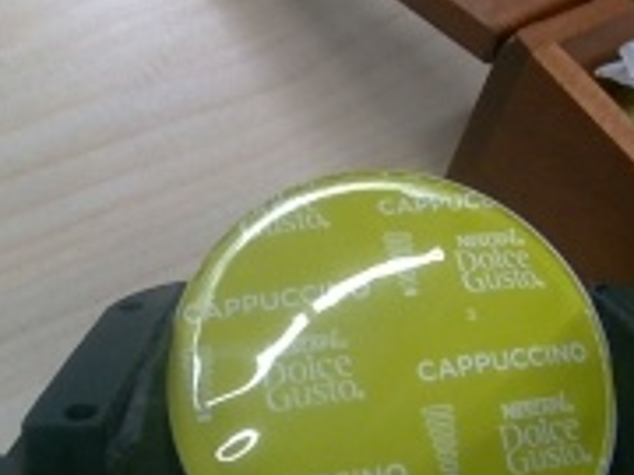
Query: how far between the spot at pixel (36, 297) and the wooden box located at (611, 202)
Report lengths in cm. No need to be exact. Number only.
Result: 12
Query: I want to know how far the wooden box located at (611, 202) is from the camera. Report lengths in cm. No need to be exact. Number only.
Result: 14
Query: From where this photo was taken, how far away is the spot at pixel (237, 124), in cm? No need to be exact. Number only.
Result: 19
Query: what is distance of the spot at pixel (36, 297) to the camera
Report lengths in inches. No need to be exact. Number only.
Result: 6
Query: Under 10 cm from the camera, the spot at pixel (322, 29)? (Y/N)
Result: N
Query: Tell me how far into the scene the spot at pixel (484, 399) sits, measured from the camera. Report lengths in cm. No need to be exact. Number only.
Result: 8
